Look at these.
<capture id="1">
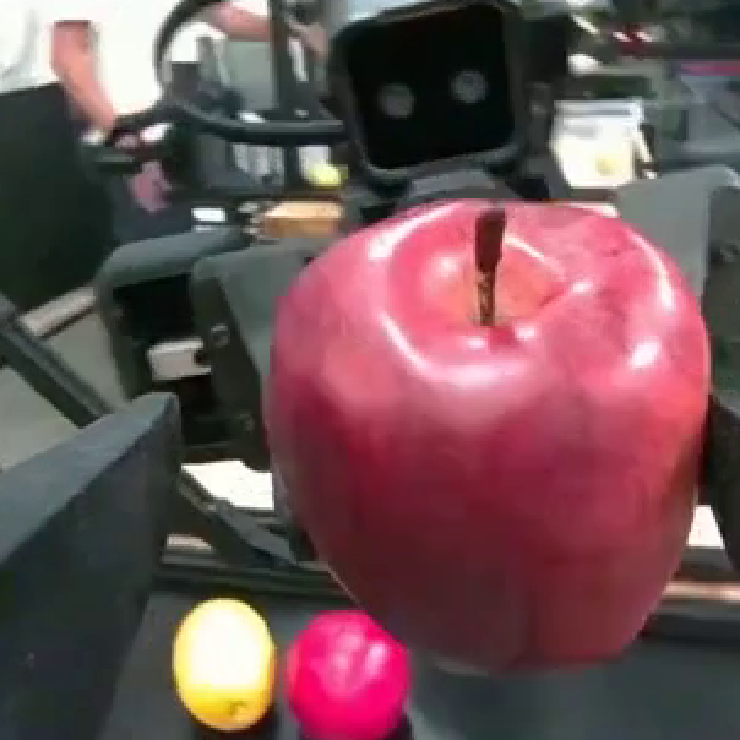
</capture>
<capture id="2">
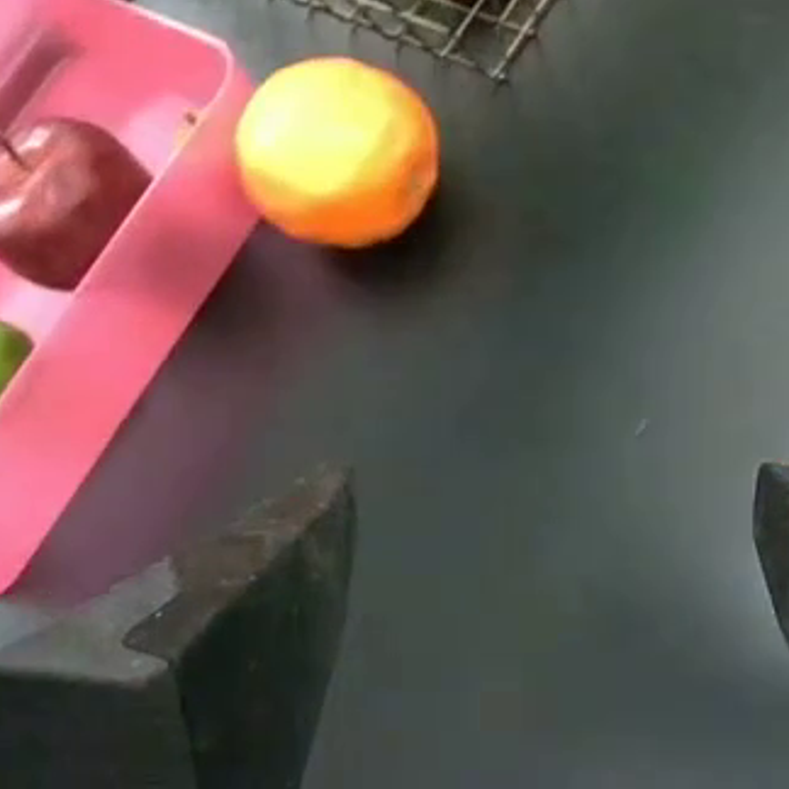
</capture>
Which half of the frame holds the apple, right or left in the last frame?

left

